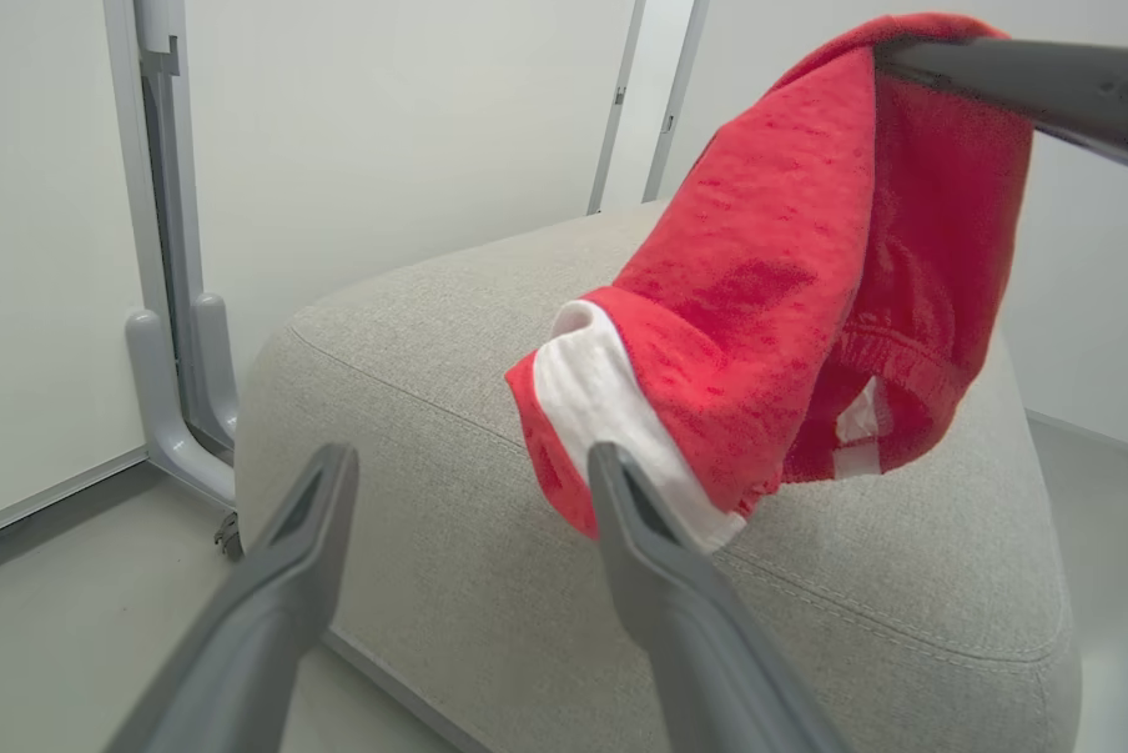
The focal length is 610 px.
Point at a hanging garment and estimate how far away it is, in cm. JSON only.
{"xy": [766, 274], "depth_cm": 17.2}
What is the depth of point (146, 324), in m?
0.642
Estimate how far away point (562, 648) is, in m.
0.340
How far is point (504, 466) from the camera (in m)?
0.349
